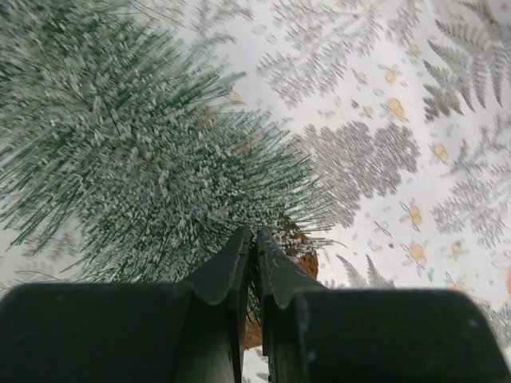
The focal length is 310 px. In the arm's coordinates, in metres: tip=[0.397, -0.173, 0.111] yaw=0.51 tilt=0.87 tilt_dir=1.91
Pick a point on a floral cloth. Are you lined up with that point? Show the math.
Floral cloth: at (391, 89)
Where the gripper would land, going straight down: (228, 216)
Error right in the image ≈ 0.138 m
Error up in the image ≈ 0.110 m
Image right, in the arm's axes = (cos(yaw), sin(yaw)) = (cos(0.51), sin(0.51)) = (0.873, 0.488)
Image up, in the arm's axes = (-sin(yaw), cos(yaw)) = (-0.488, 0.873)
Move = error right × image right + error up × image up = 0.138 × (0.873, 0.488) + 0.110 × (-0.488, 0.873) = (0.067, 0.163) m
Target = tip + move = (0.397, -0.173) + (0.067, 0.163) = (0.464, -0.010) m
Length of the move = √(0.067² + 0.163²) = 0.176 m
Lined up (within 0.02 m)? 0.176 ≥ 0.02, so no
